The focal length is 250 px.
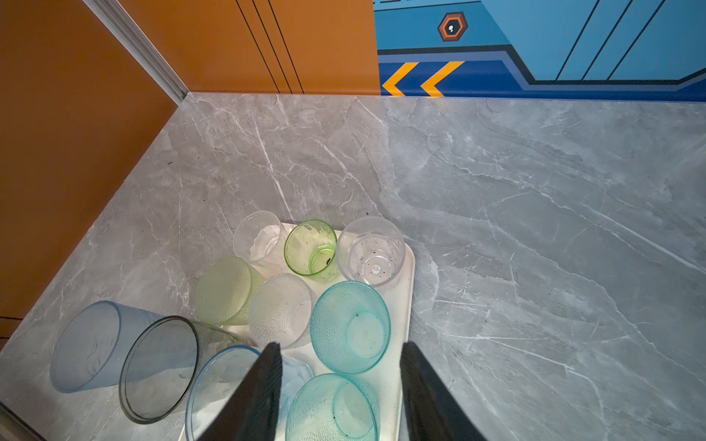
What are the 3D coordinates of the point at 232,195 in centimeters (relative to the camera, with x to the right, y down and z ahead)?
(-22.8, -3.4, 50.7)

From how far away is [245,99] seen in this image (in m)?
0.65

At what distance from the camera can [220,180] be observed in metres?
0.53

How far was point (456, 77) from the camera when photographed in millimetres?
491

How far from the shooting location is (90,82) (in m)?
0.56

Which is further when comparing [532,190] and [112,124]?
[112,124]

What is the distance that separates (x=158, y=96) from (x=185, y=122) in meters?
0.15

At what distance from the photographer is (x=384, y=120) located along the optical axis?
0.51m

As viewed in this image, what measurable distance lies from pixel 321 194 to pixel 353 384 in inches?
11.99

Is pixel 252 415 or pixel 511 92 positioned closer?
pixel 252 415

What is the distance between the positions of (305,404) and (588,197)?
0.45 metres

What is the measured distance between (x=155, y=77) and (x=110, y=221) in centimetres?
40.1

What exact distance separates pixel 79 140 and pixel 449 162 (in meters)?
0.79

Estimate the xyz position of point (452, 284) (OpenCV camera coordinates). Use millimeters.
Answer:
(150, 93, 344)

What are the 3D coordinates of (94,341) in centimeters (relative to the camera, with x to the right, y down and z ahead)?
(-28.5, 13.7, 28.2)

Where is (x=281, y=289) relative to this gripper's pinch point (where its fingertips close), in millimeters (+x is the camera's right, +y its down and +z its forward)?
(-72, 32, 193)

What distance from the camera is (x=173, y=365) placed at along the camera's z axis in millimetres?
258

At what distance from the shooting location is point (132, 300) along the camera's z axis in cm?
44.7

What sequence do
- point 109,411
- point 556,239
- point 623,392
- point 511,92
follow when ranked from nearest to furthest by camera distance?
1. point 623,392
2. point 556,239
3. point 109,411
4. point 511,92

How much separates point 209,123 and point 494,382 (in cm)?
74.0

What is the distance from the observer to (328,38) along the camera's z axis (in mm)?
502

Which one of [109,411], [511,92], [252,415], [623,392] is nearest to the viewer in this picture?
[252,415]

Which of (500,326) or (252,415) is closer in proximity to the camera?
(252,415)

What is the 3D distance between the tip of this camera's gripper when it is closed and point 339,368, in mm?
153

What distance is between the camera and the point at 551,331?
298 millimetres

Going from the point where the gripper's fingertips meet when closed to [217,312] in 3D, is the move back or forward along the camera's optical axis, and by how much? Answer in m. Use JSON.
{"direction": "forward", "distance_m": 0.196}

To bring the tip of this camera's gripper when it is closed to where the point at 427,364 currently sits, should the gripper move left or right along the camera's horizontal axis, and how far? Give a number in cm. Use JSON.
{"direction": "right", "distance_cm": 2.8}
